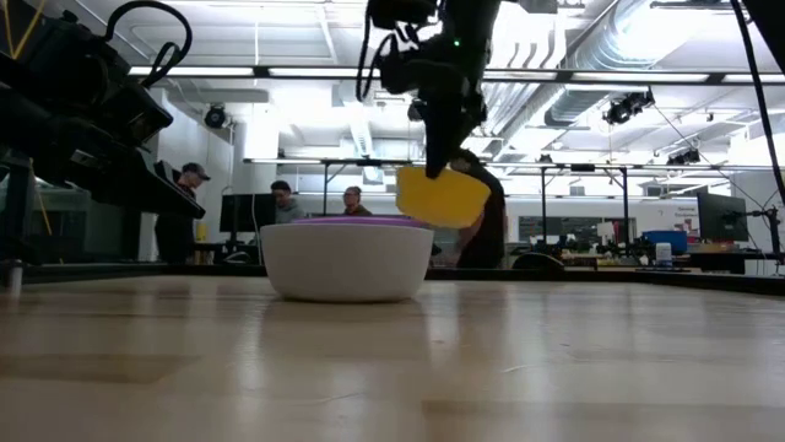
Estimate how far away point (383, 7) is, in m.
0.420
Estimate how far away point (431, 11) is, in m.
0.422
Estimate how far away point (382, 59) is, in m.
0.414
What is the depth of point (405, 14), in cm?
42.0
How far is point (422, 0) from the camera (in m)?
0.405
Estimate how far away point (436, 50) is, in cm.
41.5
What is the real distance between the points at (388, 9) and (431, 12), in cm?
4.6
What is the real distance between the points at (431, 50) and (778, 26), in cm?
33.8
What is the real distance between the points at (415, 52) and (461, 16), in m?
0.057
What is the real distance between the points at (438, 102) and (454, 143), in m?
0.045
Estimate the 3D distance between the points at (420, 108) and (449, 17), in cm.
9.5
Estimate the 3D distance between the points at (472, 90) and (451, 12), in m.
0.078
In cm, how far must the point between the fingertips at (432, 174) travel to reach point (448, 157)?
2.5
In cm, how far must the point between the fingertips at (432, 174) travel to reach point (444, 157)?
2.6
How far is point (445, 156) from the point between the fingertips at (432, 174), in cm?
2.8
